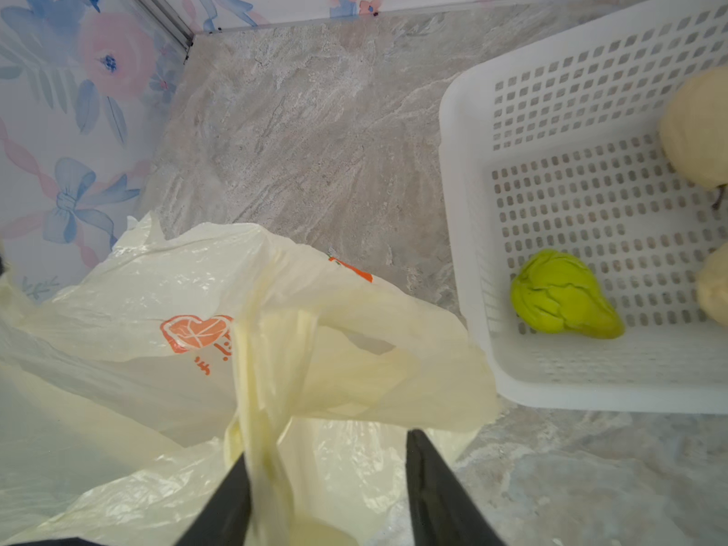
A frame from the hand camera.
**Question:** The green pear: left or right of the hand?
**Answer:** right

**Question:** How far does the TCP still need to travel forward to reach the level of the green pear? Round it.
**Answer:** 0.15 m

